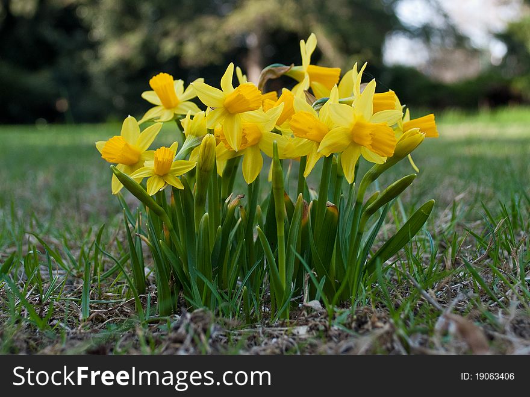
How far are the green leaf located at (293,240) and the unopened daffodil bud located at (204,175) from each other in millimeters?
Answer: 81 millimeters
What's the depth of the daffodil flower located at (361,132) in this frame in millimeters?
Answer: 530 millimeters
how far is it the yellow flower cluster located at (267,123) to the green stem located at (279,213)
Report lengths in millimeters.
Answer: 67 millimeters
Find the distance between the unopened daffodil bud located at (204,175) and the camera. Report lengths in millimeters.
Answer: 552 millimeters
